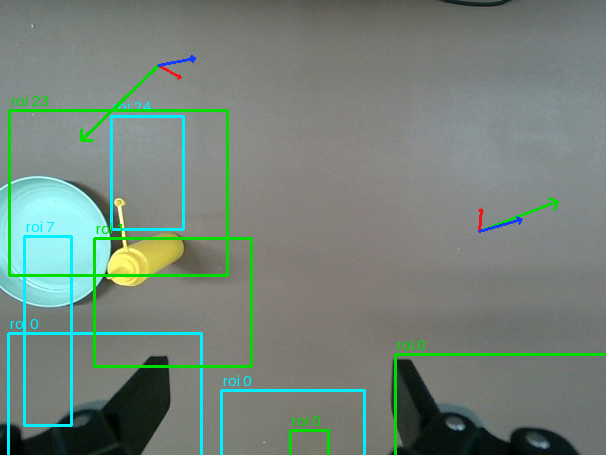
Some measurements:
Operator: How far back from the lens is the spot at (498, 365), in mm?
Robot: 605 mm
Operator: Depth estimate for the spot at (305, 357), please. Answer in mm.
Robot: 607 mm
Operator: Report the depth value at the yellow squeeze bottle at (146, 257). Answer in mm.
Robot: 462 mm
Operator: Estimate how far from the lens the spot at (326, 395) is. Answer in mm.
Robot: 614 mm
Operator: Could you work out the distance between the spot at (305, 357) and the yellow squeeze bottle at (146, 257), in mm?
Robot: 296 mm
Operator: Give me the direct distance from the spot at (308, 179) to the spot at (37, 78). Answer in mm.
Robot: 430 mm
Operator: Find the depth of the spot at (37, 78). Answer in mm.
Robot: 566 mm
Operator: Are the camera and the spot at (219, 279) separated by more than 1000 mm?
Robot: No
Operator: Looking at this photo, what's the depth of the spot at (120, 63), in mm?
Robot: 561 mm
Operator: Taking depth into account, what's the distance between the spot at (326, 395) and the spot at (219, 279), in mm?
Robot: 256 mm
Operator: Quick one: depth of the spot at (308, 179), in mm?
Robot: 575 mm
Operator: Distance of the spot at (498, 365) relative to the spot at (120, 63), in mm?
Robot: 749 mm
